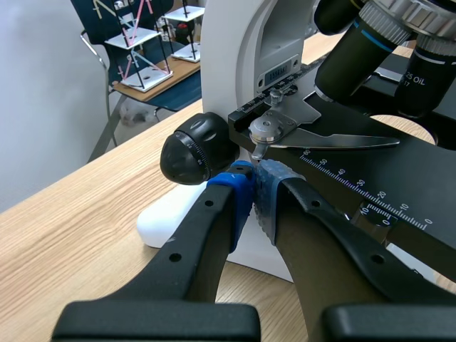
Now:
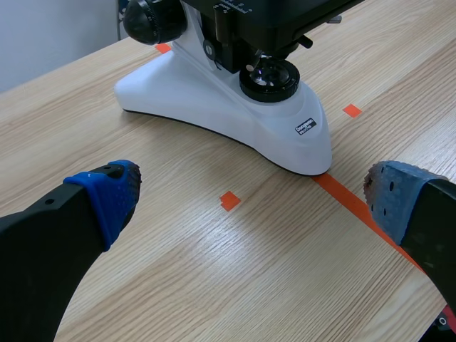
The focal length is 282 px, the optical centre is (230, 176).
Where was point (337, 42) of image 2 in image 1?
hidden
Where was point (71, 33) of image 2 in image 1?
[57, 108]
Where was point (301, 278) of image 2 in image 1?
out of view
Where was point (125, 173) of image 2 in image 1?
on the gripper
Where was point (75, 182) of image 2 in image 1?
on the gripper
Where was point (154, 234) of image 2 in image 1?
out of view
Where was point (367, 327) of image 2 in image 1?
out of view
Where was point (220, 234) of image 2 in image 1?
out of view
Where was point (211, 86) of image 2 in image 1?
hidden
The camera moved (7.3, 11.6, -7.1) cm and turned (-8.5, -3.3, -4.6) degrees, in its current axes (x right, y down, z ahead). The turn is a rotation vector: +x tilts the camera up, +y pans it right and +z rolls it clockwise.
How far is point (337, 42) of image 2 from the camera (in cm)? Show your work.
Same point in image 1: hidden, so can't triangulate
Estimated depth ≈ 47.2 cm
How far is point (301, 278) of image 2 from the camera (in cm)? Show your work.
Same point in image 1: out of view, so can't triangulate
Estimated depth ≈ 26.5 cm
